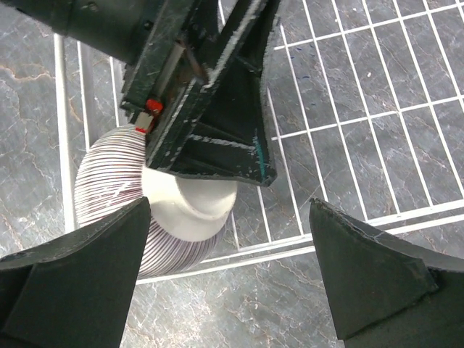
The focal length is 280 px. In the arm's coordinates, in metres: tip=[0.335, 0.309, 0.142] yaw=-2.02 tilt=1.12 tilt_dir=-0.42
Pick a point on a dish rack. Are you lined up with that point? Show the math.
Dish rack: at (301, 246)
Going straight down, the gripper lands at: (230, 211)
Error right in the image ~ 0.062 m
Error up in the image ~ -0.022 m
Image right, in the arm's axes = (cos(yaw), sin(yaw)) = (cos(-2.02), sin(-2.02)) = (-0.434, -0.901)
Image up, in the arm's axes = (-sin(yaw), cos(yaw)) = (0.901, -0.434)
Move = error right * image right + error up * image up = 0.062 * (-0.434, -0.901) + (-0.022) * (0.901, -0.434) = (-0.047, -0.046) m
New position = tip + move = (0.335, 0.309) + (-0.047, -0.046) = (0.288, 0.263) m
Length of the move = sqrt((-0.047)**2 + (-0.046)**2) = 0.066 m
Lined up (within 0.02 m)? 0.066 >= 0.02, so no
